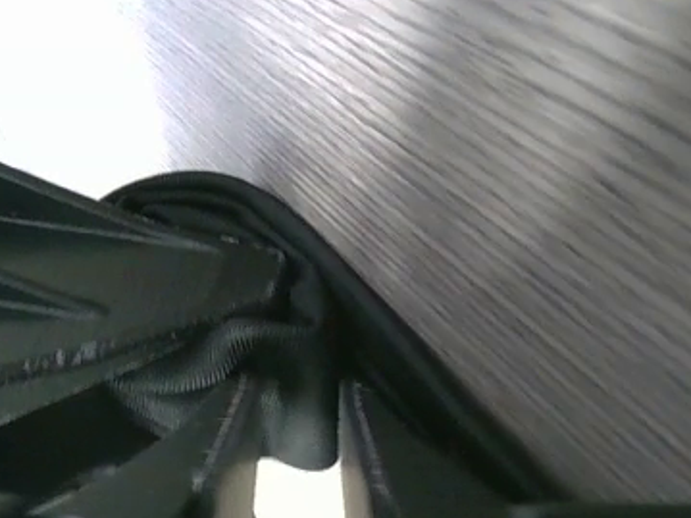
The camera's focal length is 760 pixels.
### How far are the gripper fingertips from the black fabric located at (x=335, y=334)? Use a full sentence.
The black fabric located at (x=335, y=334) lies roughly 0.014 m from the fingertips.

